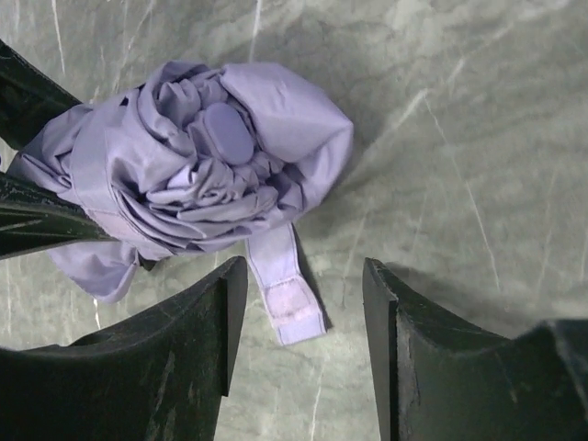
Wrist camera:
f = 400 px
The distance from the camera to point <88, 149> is 15.8 cm.
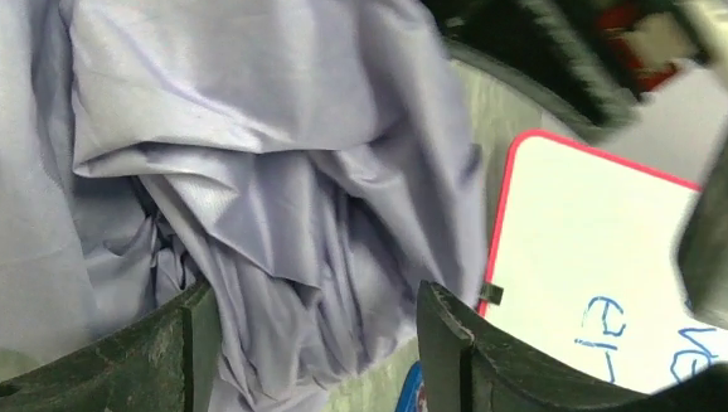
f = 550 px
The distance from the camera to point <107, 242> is 13.2 cm.
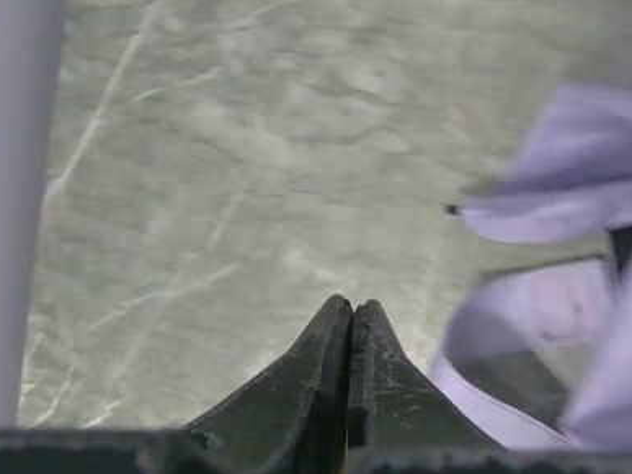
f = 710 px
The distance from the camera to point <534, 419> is 25.2 cm.
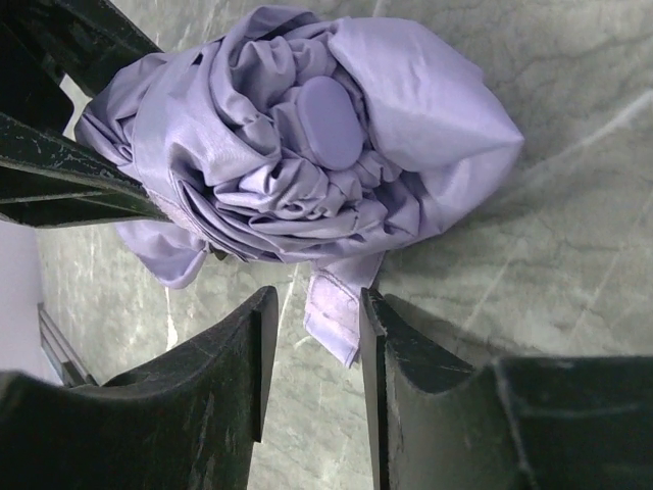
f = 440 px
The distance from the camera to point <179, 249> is 20.3 cm.
